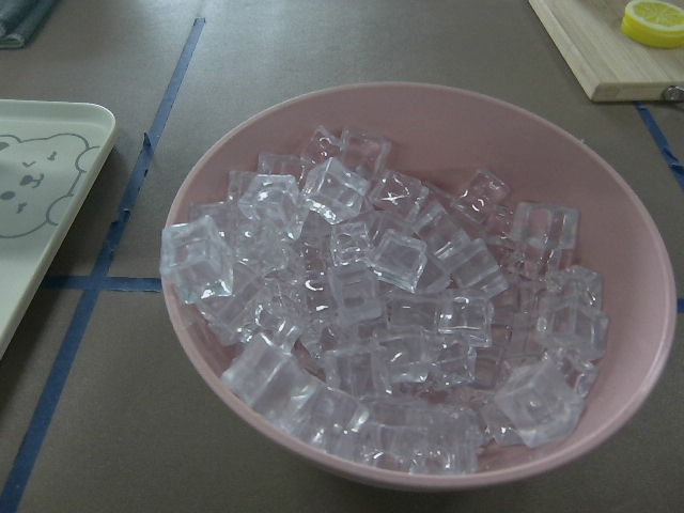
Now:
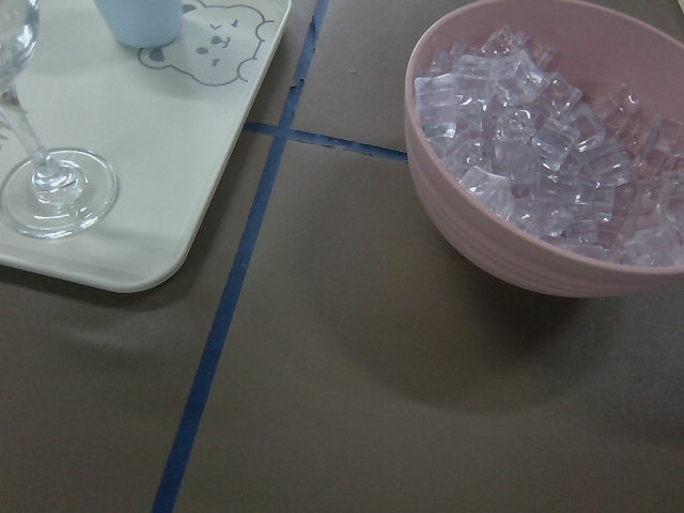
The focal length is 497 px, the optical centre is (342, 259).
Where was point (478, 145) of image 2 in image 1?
[293, 284]
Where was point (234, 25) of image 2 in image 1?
[51, 158]
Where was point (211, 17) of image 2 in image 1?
[26, 153]
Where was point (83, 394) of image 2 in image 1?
out of view
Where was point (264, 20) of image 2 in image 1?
[88, 147]
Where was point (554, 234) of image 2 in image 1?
[408, 388]
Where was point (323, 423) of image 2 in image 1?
out of view
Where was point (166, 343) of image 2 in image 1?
out of view
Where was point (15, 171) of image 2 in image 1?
out of view
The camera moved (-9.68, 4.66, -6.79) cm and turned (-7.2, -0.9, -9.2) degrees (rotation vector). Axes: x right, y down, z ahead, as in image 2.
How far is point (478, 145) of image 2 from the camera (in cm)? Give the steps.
Match in image 1: (293, 284)
Lens distortion: small
Without the rotation = (293, 284) rotated by (7.2, 0.9, 9.2) degrees = (302, 214)
Disparity in x = 302 − 478 = -176 px
Pixels from centre = 302 − 342 = -40 px
Depth = (focal length × move right − pixels from centre × move ahead) / disparity = (497 × (-9.68) − (-40) × (-6.79)) / (-176) = (-4810.96 − 271.6) / (-176) = -5082.56 / (-176) = 28.9 cm
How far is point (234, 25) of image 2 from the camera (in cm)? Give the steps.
Match in image 1: (51, 158)
Lens distortion: small
Without the rotation = (51, 158) rotated by (7.2, 0.9, 9.2) degrees = (75, 46)
Disparity in x = 75 − 234 = -159 px
Pixels from centre = 75 − 342 = -267 px
Depth = (focal length × move right − pixels from centre × move ahead) / disparity = (497 × (-9.68) − (-267) × (-6.79)) / (-159) = (-4810.96 − 1812.93) / (-159) = -6623.89 / (-159) = 41.7 cm
